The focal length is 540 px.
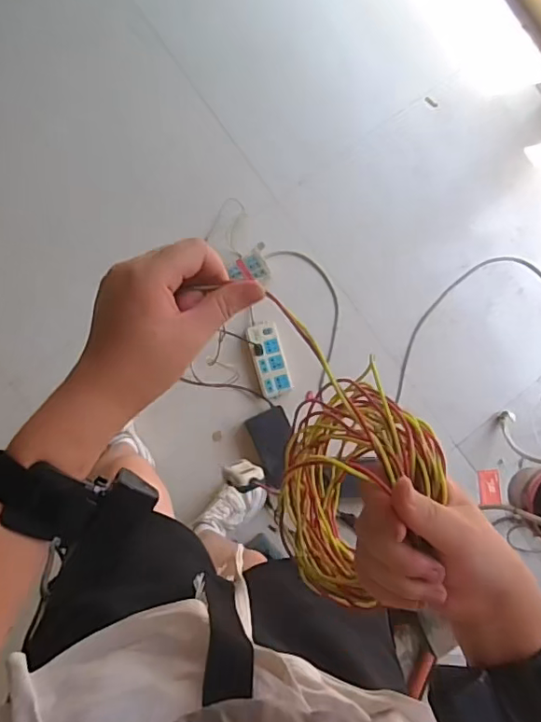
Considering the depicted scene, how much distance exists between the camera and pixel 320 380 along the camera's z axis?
4.187ft

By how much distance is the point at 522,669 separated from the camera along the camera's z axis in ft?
1.00

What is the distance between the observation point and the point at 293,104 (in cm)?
133.5

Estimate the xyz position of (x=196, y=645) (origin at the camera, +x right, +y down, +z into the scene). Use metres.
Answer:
(-0.054, 0.207, 0.389)

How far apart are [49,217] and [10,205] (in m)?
0.09

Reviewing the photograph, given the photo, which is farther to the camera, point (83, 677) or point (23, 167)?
point (23, 167)

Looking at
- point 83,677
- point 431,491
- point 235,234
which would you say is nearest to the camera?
point 431,491

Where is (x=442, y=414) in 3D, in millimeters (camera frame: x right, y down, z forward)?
(424, 132, 1322)

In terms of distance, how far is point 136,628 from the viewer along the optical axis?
41.3 cm

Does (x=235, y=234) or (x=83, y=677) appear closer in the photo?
(x=83, y=677)

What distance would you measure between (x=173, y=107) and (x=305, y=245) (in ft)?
1.53

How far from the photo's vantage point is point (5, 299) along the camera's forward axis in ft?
4.70

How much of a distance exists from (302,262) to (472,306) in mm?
436

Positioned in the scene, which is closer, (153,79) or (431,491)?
(431,491)

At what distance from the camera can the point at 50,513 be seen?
294 millimetres

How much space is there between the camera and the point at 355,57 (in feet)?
4.41

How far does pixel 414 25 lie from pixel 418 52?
6.4cm

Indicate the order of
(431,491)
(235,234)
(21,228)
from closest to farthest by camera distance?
(431,491)
(235,234)
(21,228)

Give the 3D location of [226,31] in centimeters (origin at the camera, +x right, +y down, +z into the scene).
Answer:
(-11.0, -82.0, 133.3)

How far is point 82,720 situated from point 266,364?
94.3cm

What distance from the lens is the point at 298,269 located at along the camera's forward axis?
129.7cm

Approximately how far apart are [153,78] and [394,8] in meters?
0.62

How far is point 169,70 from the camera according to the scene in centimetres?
132.1
